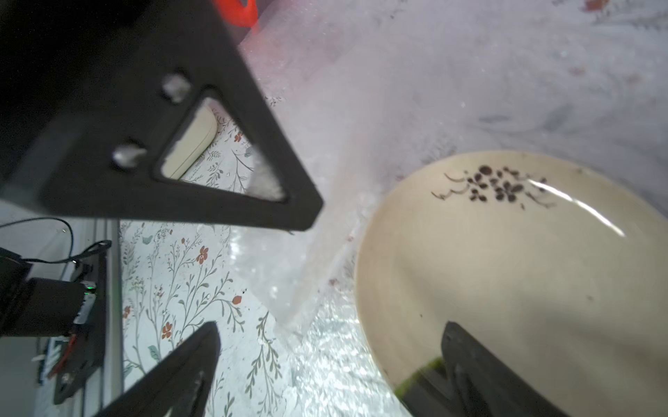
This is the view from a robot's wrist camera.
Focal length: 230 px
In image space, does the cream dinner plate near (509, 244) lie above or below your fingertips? Above.
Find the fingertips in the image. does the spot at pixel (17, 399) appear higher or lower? Lower.
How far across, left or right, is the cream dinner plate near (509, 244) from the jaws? Right: 10.9 cm.
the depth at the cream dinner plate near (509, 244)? Around 14.5 cm.
